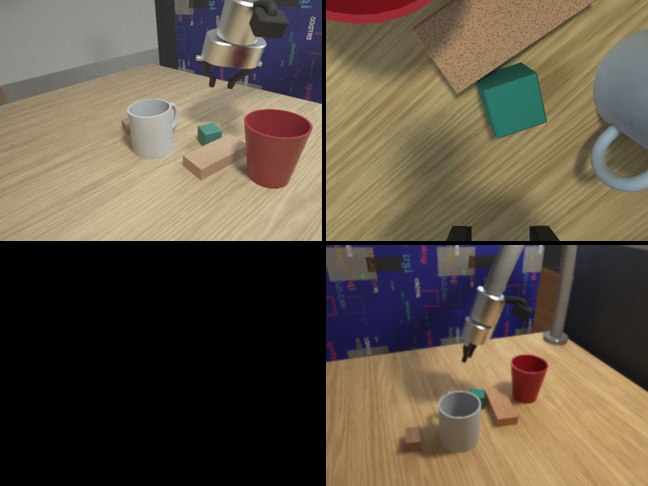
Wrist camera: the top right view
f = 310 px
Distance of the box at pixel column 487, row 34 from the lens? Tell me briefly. Somewhere near 194 mm.
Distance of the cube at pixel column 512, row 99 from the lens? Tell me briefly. Somewhere near 201 mm.
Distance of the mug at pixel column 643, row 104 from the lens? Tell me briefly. Somewhere near 195 mm.
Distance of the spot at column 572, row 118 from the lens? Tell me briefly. Somewhere near 257 mm.
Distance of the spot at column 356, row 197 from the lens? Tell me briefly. Somewhere near 245 mm.
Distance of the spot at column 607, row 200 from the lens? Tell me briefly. Somewhere near 298 mm.
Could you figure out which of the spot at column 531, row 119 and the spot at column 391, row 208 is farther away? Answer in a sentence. That's the spot at column 391, row 208.
